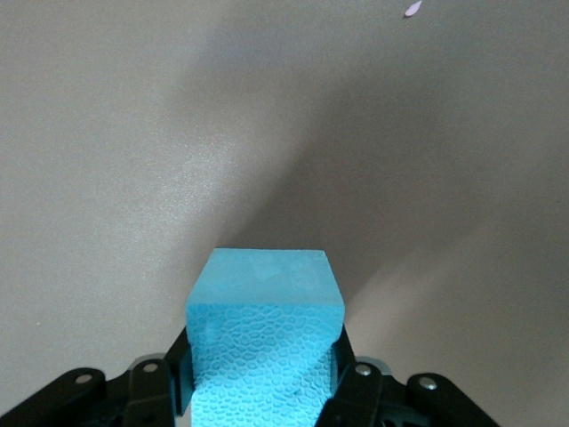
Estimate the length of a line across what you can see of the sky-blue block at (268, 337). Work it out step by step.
Physical span ~ 5.5 cm
Opposite edges: (188, 337), (338, 337)
Span in pixels = 338 - 188 = 150 px
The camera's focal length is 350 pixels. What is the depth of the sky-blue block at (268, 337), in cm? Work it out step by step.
Depth = focal length * physical span / span in pixels = 350 * 5.5 / 150 = 12.8 cm
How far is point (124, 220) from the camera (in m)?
0.18
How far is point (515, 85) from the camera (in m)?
0.17
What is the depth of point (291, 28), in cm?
16.2
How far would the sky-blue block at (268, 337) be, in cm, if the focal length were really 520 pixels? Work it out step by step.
Depth = focal length * physical span / span in pixels = 520 * 5.5 / 150 = 19.1 cm
